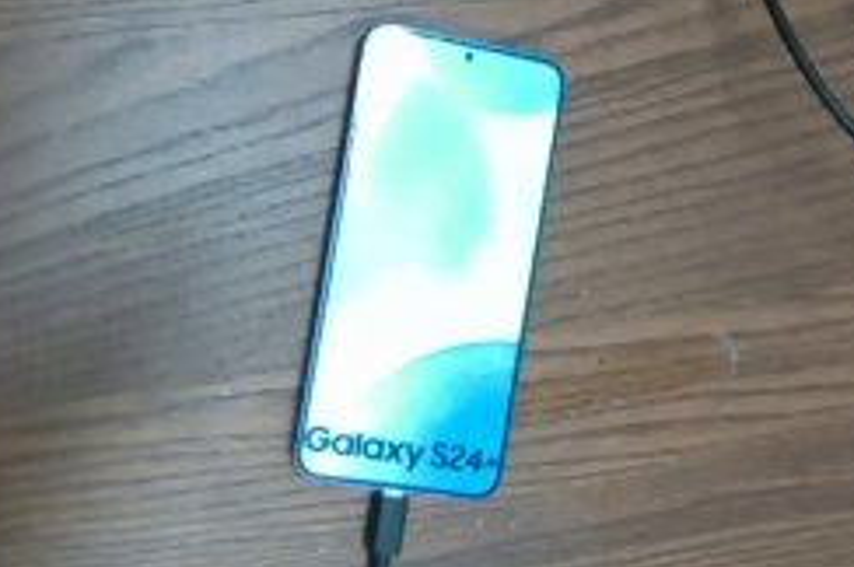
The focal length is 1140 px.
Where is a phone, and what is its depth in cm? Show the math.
Position in the image: (456, 99)
Edge pixels: (394, 488), (466, 42)
Span in the image = √((466 - 394)² + (488 - 42)²) = 452 px
Actual span ≈ 15.7 cm
Depth = focal length · actual span / span in the image = 1140 · 15.7 / 452 = 39.6 cm
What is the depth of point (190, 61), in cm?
38.7
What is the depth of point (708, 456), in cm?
42.9
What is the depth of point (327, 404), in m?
0.39
